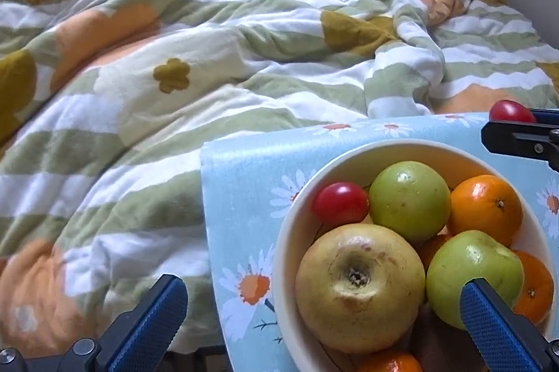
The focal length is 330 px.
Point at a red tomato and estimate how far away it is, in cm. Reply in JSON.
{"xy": [343, 202], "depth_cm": 19.0}
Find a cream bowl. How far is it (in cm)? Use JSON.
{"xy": [328, 370], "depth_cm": 15.8}
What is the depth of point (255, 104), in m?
0.498
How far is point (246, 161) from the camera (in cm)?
24.8
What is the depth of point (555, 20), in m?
0.847
